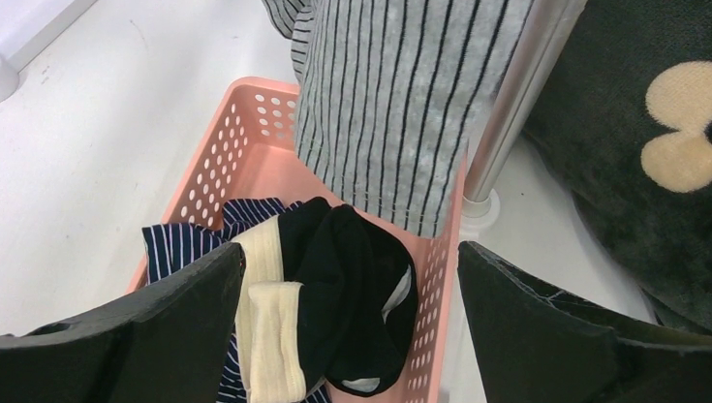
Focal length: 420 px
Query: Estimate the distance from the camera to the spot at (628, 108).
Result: Around 29.7 centimetres
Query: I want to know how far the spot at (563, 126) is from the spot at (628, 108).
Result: Around 6.0 centimetres
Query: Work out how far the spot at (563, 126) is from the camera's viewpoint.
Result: Around 35.4 centimetres
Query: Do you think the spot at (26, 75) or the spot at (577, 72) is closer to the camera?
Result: The spot at (577, 72)
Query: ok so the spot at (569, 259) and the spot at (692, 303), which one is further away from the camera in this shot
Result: The spot at (569, 259)
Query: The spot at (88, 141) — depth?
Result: Around 42.2 centimetres
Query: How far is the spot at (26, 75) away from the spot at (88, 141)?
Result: Around 12.7 centimetres
